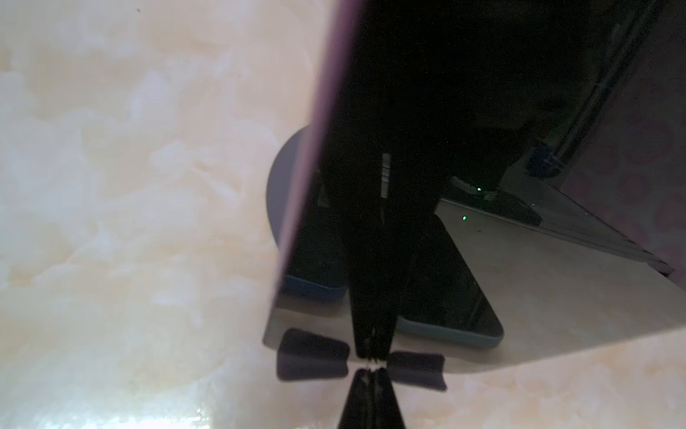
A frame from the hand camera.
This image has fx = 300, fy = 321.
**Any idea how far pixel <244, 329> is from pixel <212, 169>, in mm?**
59mm.

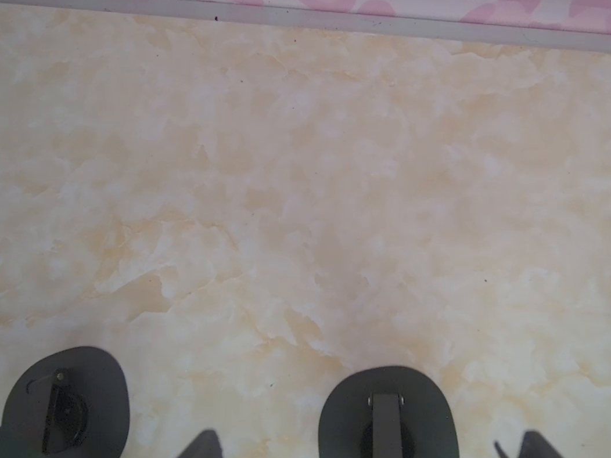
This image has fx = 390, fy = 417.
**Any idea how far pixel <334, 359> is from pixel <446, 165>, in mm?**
148mm.

